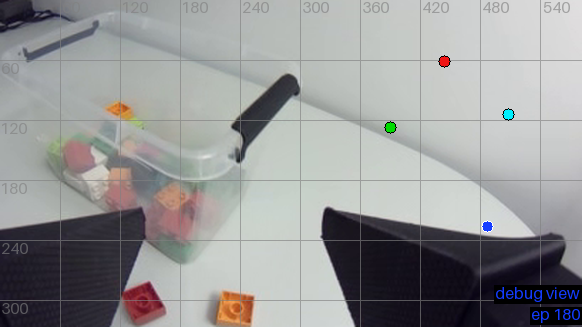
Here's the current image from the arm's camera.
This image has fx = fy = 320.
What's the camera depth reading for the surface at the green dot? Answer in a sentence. The range from the camera to the surface at the green dot is 0.605 m.
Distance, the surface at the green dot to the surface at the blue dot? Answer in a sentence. The surface at the green dot and the surface at the blue dot sit about 0.265 m from each other.
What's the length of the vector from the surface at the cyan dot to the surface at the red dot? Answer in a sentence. The surface at the red dot lies at a distance from the surface at the cyan dot of about 0.161 m.
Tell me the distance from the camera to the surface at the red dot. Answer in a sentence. The surface at the red dot lies at roughly 0.496 m from the camera.
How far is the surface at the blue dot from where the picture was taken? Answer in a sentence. The surface at the blue dot sits 0.472 m from the camera.
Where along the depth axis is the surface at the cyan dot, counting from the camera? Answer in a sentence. The depth at the surface at the cyan dot is 0.493 m.
